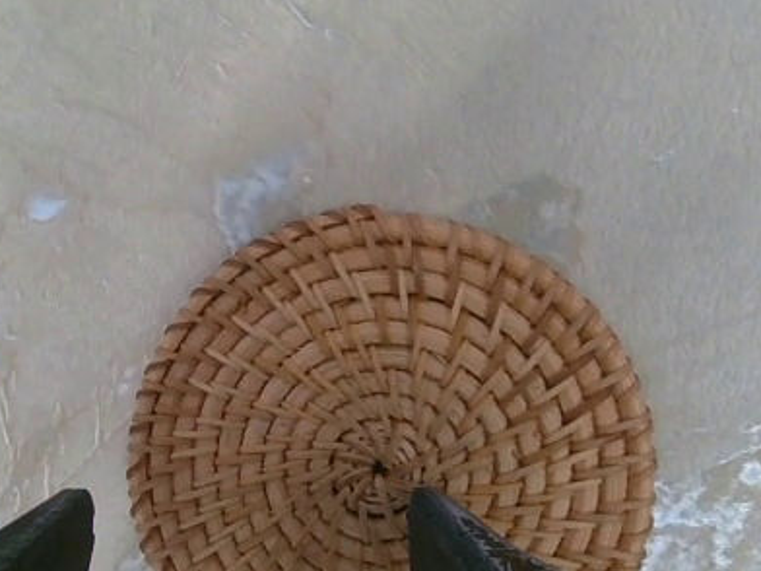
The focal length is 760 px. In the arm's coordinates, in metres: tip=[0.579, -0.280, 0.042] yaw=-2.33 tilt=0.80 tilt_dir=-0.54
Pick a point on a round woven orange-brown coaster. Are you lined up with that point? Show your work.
Round woven orange-brown coaster: at (373, 352)
Where the gripper would land, going straight down: (264, 491)
Gap right in the picture: about 0.023 m
Gap up in the picture: about 0.029 m
Picture right, in the arm's axes = (cos(yaw), sin(yaw)) = (cos(-2.33), sin(-2.33)) = (-0.688, -0.725)
Picture up, in the arm's axes = (-sin(yaw), cos(yaw)) = (0.725, -0.688)
Move = gap right * picture right + gap up * picture up = 0.023 * (-0.688, -0.725) + 0.029 * (0.725, -0.688) = (0.005, -0.037) m
Target = tip + move = (0.579, -0.280) + (0.005, -0.037) = (0.584, -0.317) m
Length of the move = sqrt(0.005^2 + (-0.037)^2) = 0.037 m
Lined up (within 0.02 m)? 0.037 >= 0.02, so no
